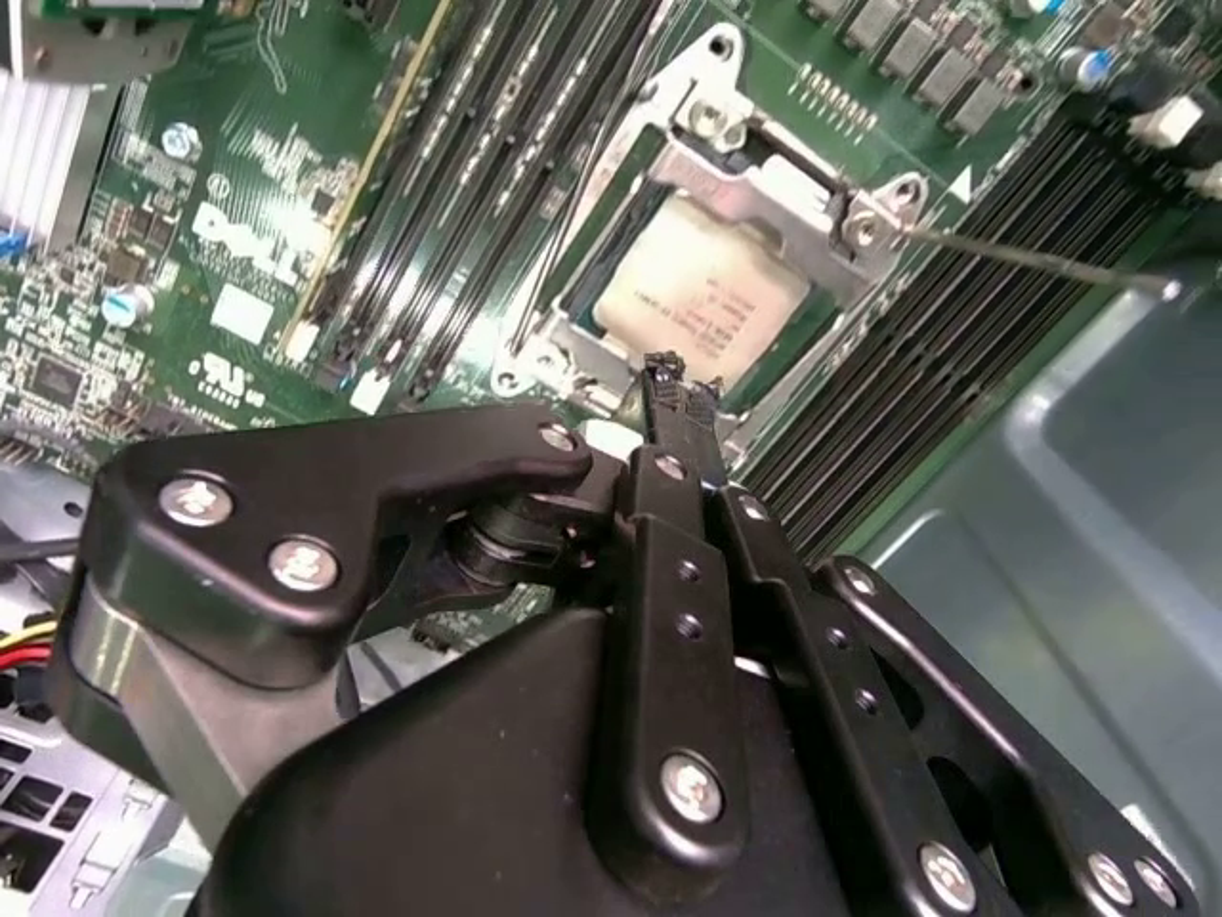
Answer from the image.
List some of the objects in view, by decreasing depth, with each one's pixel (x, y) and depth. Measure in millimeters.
1. black memory slot: [959, 331]; 195 mm
2. black memory slot: [350, 295]; 186 mm
3. silver capacitor: [125, 306]; 183 mm
4. green computer motherboard: [323, 209]; 180 mm
5. black memory slot: [466, 214]; 178 mm
6. metal CPU socket bracket: [707, 142]; 168 mm
7. aluminum heat sink: [52, 144]; 162 mm
8. black memory slot: [617, 31]; 161 mm
9. silver capacitor: [1081, 69]; 159 mm

